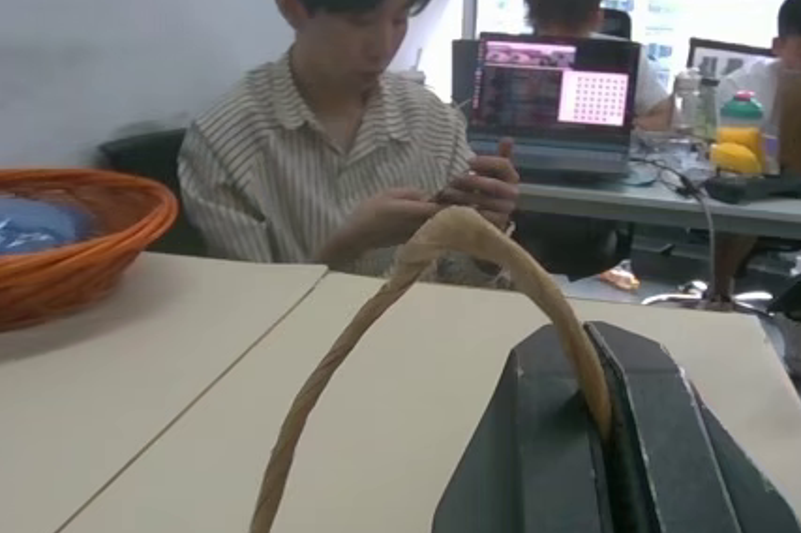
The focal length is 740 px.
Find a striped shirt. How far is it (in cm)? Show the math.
Pixel: (267, 184)
Endpoints: (190, 216), (423, 87)
Apparent size = √((423 - 190)² + (216 - 87)²) = 266 px
Real size ≈ 36.4 cm
Depth = focal length × real size / apparent size = 740 × 36.4 / 266 = 101.3 cm
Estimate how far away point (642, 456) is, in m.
0.066
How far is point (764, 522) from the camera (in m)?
0.063
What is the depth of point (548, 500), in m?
0.062
